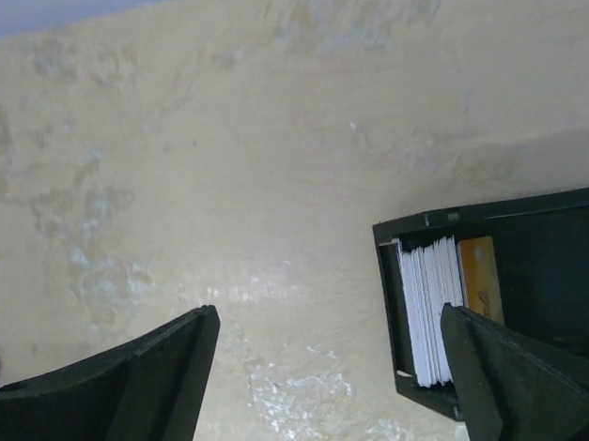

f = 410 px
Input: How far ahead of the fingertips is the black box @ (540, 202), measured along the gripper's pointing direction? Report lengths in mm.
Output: 79
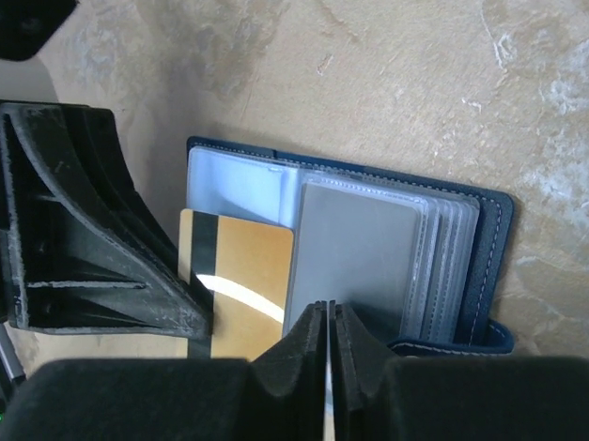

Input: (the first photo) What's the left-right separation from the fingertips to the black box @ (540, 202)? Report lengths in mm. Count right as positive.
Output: 115
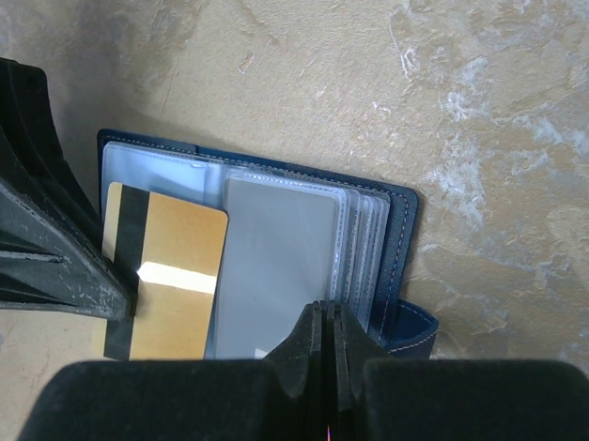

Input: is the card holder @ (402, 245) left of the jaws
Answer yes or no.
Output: No.
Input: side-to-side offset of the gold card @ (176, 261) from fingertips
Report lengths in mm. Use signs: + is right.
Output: -67
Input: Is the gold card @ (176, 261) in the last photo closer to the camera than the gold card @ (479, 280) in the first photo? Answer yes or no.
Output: Yes.
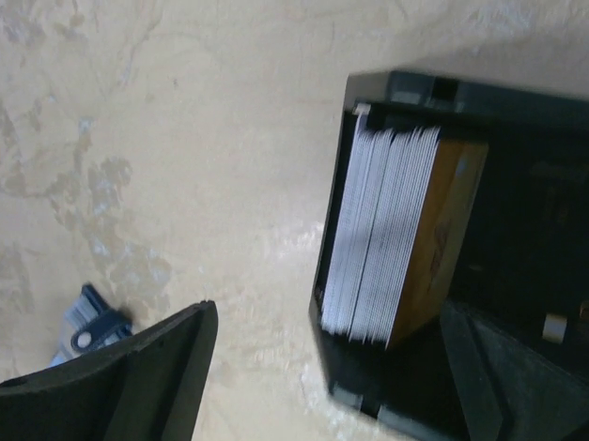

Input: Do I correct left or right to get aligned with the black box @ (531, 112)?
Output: right
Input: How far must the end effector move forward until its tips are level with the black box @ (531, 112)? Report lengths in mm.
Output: 12
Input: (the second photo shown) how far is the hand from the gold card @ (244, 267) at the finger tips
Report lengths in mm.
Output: 49
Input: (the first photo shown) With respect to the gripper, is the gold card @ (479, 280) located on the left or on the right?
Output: right
